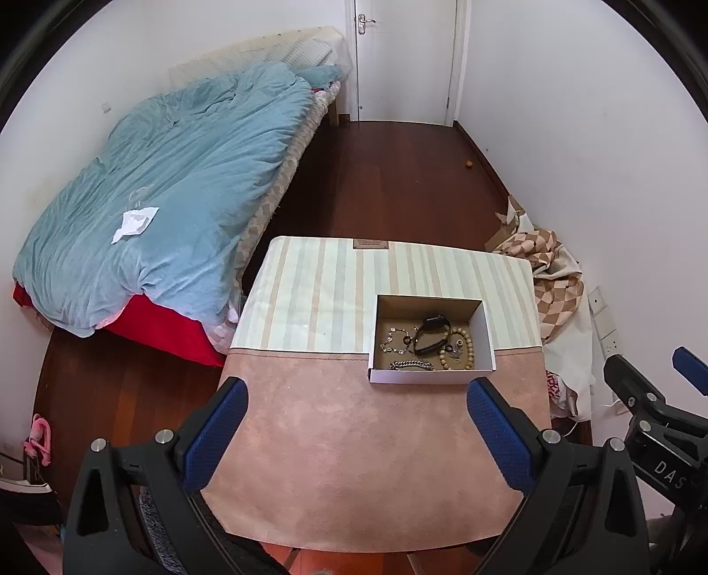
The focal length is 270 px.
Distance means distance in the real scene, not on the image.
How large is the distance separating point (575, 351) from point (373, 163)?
5.081 ft

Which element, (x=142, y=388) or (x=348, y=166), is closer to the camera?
(x=142, y=388)

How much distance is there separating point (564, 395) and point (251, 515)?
857 mm

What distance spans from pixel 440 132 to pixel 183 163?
2101mm

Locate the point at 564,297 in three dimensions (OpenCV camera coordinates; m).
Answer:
(0.704, -0.011, 0.720)

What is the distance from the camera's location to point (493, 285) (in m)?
0.510

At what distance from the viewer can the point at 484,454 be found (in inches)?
13.26

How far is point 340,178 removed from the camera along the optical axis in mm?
1511

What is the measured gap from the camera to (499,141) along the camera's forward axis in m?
1.322

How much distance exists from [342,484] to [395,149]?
1.976 metres

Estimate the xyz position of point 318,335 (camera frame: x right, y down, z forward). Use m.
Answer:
(-0.063, 0.059, 0.461)

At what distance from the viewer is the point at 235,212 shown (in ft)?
1.689

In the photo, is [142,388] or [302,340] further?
[142,388]

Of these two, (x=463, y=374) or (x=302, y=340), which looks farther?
(x=302, y=340)

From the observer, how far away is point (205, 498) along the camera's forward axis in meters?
0.296

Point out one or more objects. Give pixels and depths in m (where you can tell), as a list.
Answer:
- cloth-covered table (354, 442): 0.361 m
- wooden bead bracelet (466, 350)
- black watch (432, 335): 0.452 m
- shallow white cardboard box (488, 336): 0.374 m
- silver chain bracelet (416, 363)
- blue duvet (168, 199): 0.446 m

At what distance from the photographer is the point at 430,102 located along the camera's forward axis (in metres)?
1.865

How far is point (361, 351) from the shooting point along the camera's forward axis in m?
0.443
